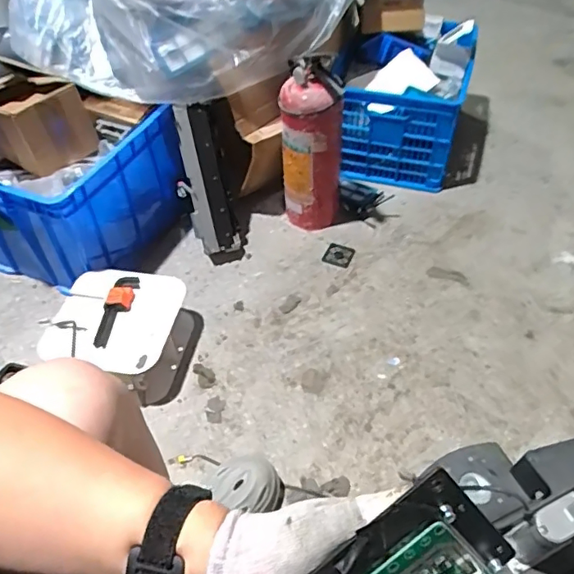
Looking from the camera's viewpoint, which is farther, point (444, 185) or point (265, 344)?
point (444, 185)

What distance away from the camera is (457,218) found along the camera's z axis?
4.607ft

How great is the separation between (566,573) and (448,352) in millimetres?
480

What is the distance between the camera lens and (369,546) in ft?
0.944

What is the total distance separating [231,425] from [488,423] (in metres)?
0.480

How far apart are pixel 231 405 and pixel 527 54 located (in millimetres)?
1644

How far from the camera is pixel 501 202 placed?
1385 mm

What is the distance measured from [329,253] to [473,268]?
34.0 cm

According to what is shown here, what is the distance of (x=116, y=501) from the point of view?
331 millimetres

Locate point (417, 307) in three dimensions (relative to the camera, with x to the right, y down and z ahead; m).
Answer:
(0.293, 0.045, 1.193)

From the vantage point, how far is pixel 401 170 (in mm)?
1440

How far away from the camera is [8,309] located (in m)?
1.217

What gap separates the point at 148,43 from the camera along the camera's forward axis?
3.920ft

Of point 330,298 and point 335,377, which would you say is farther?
point 330,298

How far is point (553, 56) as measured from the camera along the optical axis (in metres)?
1.853

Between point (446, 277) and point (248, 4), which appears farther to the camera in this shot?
point (446, 277)

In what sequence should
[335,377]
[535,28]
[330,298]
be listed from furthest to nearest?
1. [535,28]
2. [330,298]
3. [335,377]

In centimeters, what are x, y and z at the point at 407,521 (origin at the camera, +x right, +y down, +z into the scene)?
(6.6, 12.8, 28.9)

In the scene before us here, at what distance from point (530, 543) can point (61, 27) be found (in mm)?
1344

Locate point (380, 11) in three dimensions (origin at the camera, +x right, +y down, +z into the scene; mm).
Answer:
(248, -734, 1419)

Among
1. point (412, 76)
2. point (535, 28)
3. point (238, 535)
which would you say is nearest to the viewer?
point (238, 535)

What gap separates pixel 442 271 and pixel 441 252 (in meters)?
0.053

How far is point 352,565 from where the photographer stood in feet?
0.939
